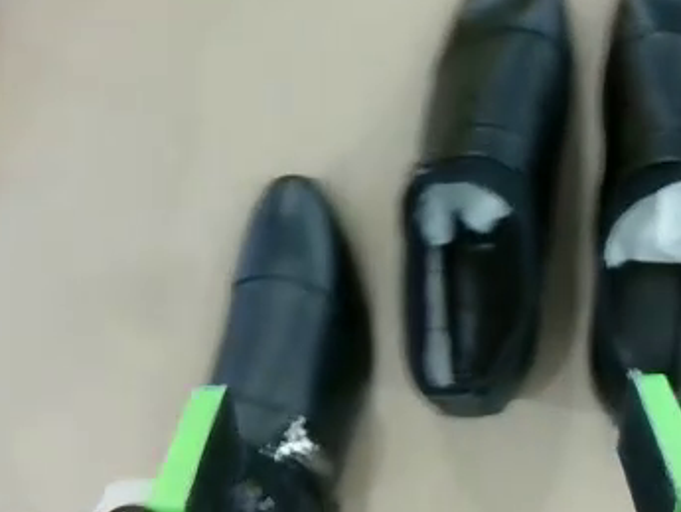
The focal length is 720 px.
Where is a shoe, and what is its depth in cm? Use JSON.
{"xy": [484, 178], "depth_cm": 33.4}
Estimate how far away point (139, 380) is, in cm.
47.3
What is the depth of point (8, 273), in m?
0.520
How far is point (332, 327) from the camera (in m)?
0.400
